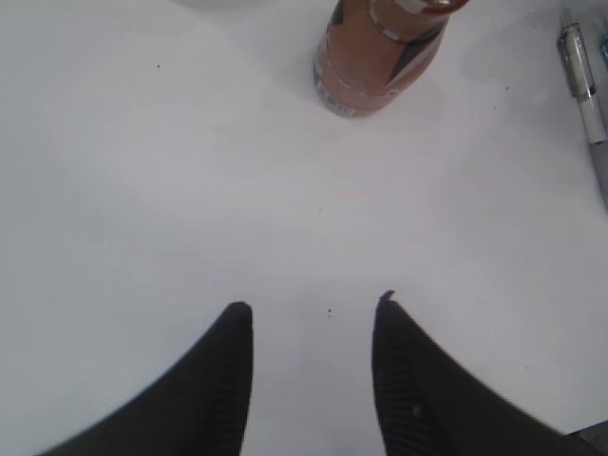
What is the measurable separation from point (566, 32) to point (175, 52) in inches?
10.46

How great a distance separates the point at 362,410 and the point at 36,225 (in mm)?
235

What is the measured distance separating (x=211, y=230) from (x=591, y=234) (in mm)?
262

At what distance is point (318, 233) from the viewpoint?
307mm

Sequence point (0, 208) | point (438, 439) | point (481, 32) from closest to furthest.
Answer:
point (438, 439) → point (0, 208) → point (481, 32)

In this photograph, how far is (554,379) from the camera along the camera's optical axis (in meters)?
0.324

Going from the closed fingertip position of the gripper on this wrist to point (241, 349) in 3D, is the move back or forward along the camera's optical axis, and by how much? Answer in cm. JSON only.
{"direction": "back", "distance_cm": 1.8}

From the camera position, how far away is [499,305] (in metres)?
0.320

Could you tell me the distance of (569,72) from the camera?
0.329 metres

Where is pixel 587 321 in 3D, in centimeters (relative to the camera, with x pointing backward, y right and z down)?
(-32.8, 19.7, 7.6)

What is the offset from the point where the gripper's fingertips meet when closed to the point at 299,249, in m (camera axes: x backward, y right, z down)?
(-0.184, -0.005, -0.008)

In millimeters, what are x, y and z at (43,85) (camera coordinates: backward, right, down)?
(-288, -159, -78)

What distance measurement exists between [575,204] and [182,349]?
0.282m

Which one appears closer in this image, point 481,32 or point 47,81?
point 47,81

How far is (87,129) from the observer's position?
29.0cm

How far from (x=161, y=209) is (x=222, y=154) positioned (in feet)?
0.170

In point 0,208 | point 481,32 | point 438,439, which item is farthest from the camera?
point 481,32

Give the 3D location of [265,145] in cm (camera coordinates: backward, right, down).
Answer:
(-30.3, -2.5, -4.3)

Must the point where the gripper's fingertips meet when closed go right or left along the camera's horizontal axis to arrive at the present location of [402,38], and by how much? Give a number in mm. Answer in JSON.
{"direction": "right", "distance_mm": 40}

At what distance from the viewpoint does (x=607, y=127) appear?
324mm

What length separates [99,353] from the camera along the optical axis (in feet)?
0.947

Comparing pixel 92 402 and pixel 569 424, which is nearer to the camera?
pixel 92 402

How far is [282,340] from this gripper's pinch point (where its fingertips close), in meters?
0.190

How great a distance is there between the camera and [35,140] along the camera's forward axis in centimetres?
28.6

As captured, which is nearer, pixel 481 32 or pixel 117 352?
pixel 117 352

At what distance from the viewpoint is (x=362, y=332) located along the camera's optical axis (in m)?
0.309

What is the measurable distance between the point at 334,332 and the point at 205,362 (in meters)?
0.228
